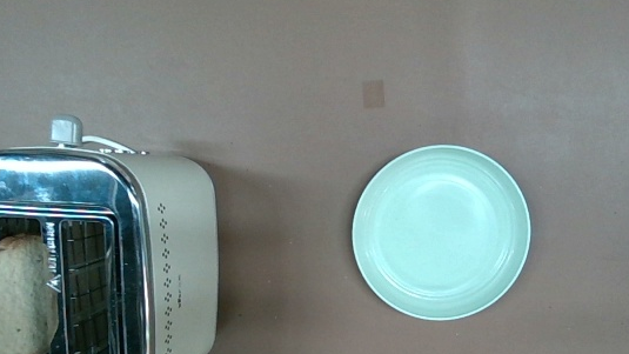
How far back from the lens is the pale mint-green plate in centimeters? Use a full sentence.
The camera sees the pale mint-green plate at a depth of 52.4 cm.
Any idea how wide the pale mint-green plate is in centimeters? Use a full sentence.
From the image, the width of the pale mint-green plate is estimated at 19.8 cm.
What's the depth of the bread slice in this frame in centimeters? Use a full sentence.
From where the picture was taken, the bread slice is about 36.1 cm away.
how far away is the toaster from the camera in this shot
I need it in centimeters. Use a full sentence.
The toaster has a depth from the camera of 35.7 cm.
